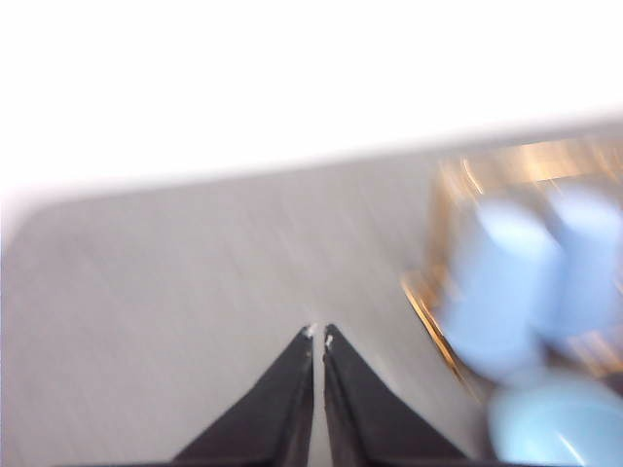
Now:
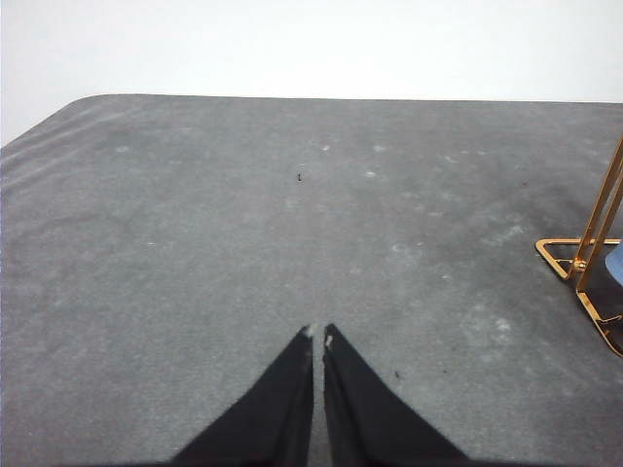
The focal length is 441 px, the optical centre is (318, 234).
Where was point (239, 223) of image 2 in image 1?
[193, 320]
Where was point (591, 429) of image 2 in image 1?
hidden
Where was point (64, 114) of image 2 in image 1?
[14, 228]
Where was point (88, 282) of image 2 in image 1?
[87, 401]
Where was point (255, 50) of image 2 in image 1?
[176, 142]
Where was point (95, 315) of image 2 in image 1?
[101, 428]
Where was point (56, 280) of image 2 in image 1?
[62, 404]
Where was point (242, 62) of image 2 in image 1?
[167, 153]
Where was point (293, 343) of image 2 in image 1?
on the gripper
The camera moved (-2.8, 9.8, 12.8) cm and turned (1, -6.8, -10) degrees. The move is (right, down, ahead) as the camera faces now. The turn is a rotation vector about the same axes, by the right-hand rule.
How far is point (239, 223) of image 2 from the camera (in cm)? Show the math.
In image 1: (193, 320)
Lens distortion: small
Corrected for the turn = (193, 320) rotated by (-1, 6.8, 10) degrees = (234, 307)
Parallax in y = 307 − 223 = 84 px
Pixels from centre = 307 − 234 = 73 px
Depth = (focal length × move down − pixels from centre × move ahead) ÷ parallax = (441 × 9.8 − 73 × 12.8) ÷ 84 = (4321.8 − 934.4) ÷ 84 = 3387.4 ÷ 84 = 40.3 cm
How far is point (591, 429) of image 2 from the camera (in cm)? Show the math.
In image 1: hidden, so can't triangulate
Estimated depth ≈ 23.2 cm
